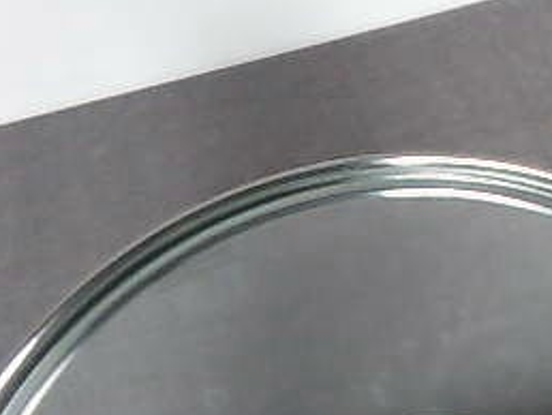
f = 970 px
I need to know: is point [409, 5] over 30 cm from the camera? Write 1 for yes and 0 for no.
1
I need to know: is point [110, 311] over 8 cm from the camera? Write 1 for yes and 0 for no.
1
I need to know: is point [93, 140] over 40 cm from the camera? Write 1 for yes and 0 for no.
1
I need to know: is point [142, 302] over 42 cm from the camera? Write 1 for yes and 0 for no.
0
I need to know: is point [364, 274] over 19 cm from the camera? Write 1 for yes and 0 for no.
1
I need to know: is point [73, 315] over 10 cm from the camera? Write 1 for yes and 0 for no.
1
